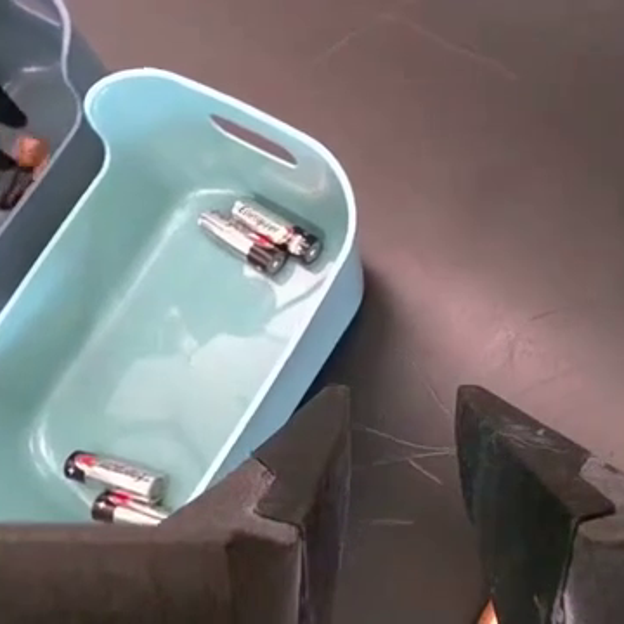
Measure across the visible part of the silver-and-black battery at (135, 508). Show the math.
Real size: about 3.4 cm
Endpoints: (92, 505), (163, 510)
Apparent size = sqrt((163 - 92)^2 + (510 - 505)^2) = 71 px
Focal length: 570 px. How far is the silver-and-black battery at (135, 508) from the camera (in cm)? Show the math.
Depth = focal length * real size / apparent size = 570 * 3.4 / 71 = 27.3 cm
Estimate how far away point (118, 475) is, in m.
0.265
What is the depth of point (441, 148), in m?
0.282
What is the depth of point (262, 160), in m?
0.249
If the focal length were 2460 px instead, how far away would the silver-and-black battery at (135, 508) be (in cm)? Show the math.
Depth = focal length * real size / apparent size = 2460 * 3.4 / 71 = 117.8 cm
